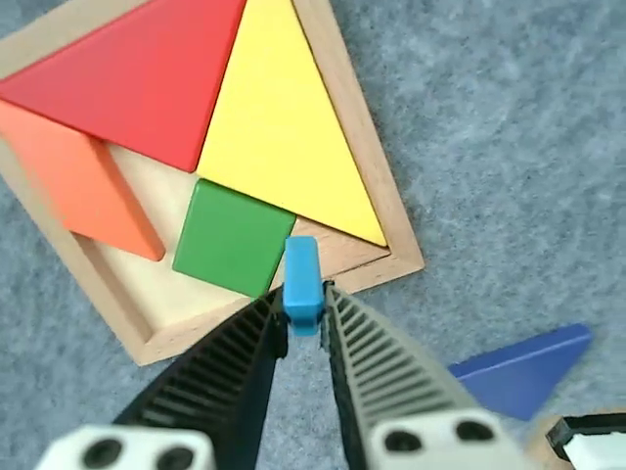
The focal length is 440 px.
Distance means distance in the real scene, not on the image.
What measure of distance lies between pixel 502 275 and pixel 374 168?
0.07 metres

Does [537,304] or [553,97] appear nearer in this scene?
[553,97]

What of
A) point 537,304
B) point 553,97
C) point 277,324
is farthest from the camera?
point 537,304

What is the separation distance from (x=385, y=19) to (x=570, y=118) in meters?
0.07

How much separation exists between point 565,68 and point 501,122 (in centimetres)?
2.3

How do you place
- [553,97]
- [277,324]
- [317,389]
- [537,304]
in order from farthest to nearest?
[317,389] > [537,304] > [553,97] > [277,324]

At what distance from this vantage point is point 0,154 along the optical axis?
14.5cm

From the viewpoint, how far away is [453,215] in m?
0.15

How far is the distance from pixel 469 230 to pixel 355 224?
0.138ft

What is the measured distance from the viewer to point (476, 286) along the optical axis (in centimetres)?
16.6

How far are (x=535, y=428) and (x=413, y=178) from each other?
0.13 meters

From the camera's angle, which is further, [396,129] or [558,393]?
[558,393]

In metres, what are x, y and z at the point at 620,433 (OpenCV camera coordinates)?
(0.132, 0.085, 0.188)

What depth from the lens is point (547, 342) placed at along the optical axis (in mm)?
169

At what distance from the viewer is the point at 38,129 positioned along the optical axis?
141 millimetres

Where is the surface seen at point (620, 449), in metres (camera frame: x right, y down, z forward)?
(0.128, 0.089, 0.182)

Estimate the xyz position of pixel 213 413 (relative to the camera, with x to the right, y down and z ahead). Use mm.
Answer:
(-19, 34, 83)

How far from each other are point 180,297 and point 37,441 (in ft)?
0.38

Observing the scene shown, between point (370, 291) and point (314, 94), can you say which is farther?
point (370, 291)

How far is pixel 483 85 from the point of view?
0.14 m

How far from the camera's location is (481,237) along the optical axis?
15.7cm

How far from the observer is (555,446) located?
7.80 inches

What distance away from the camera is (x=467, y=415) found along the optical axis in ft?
0.25
